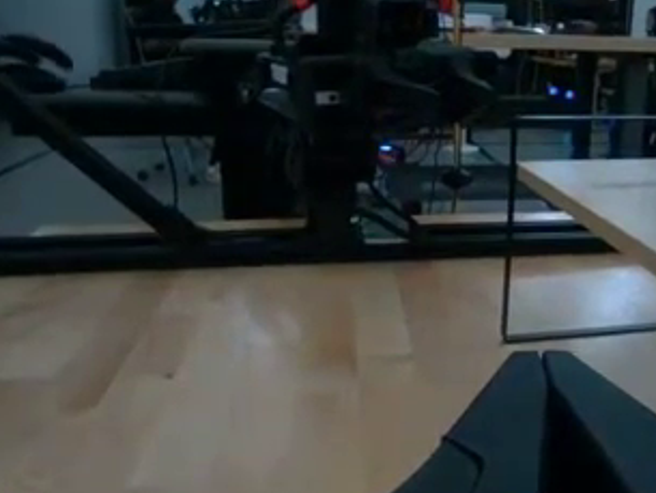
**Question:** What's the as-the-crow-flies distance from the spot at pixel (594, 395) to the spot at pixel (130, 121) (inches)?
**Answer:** ~46 in

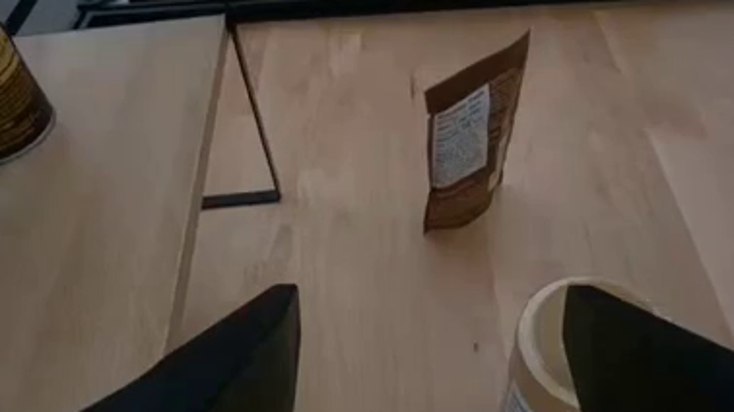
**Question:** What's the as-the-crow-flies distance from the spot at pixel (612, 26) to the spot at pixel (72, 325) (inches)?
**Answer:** ~20 in

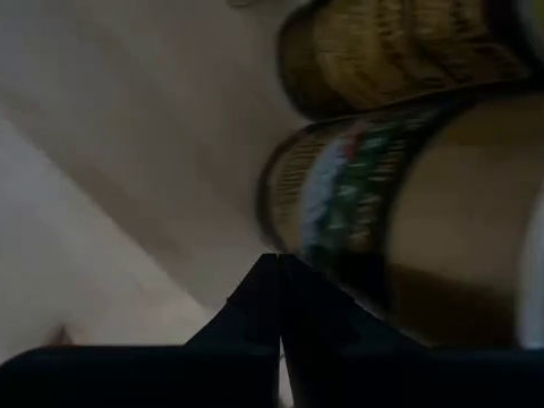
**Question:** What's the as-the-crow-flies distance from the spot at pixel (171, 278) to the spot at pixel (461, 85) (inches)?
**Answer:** ~4 in

